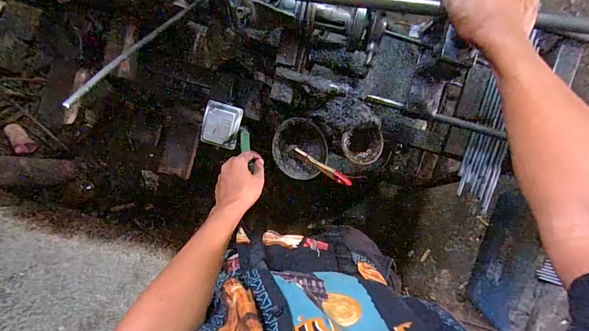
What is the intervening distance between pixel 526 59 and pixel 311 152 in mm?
436

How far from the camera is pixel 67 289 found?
84.4 cm

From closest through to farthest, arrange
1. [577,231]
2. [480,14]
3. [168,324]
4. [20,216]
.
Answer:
[577,231] < [168,324] < [480,14] < [20,216]

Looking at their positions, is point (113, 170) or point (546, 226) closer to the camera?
point (546, 226)

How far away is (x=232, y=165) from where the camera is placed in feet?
1.80

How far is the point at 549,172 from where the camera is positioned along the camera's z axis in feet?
0.86

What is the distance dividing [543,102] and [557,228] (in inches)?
4.56

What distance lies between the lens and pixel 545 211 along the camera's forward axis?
25.6cm

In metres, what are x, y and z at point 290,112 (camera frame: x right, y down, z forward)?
(-0.008, -0.111, 0.688)

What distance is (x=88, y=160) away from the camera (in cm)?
131.3

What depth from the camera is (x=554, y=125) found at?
0.895 feet

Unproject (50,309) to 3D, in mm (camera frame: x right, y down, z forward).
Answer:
(-560, 332, 764)

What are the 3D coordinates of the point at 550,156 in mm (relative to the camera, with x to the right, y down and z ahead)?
(212, -8, 265)

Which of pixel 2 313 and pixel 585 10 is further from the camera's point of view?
pixel 585 10

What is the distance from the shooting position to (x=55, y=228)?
1.14m

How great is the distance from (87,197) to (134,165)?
0.682 ft

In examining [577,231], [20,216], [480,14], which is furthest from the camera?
[20,216]

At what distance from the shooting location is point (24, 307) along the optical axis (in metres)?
0.74

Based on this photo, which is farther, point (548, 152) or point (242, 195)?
point (242, 195)

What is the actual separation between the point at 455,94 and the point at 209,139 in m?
0.50

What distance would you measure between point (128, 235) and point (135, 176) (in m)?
0.23

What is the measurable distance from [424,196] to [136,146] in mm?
1070

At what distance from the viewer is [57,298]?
0.80 meters
